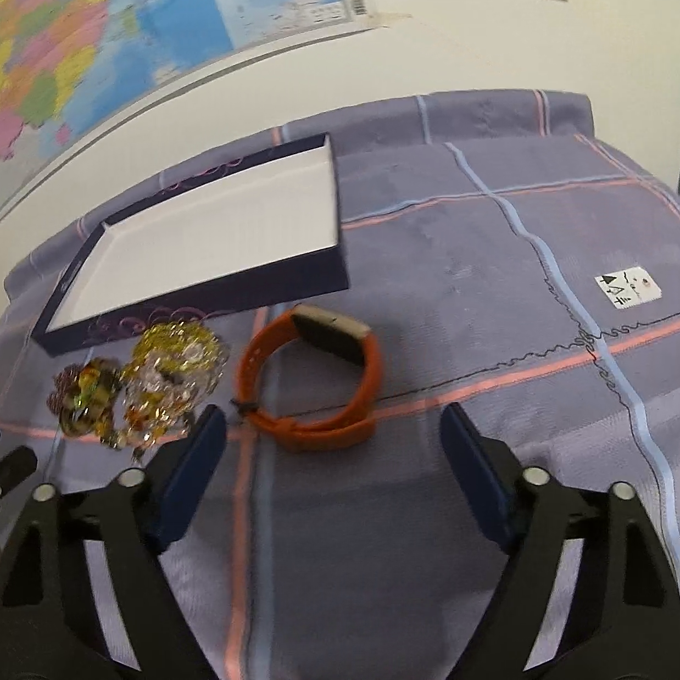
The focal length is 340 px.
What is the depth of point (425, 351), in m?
0.152
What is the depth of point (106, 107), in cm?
30.4
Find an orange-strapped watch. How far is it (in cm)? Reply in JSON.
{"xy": [335, 334], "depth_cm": 15.1}
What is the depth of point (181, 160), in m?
0.378
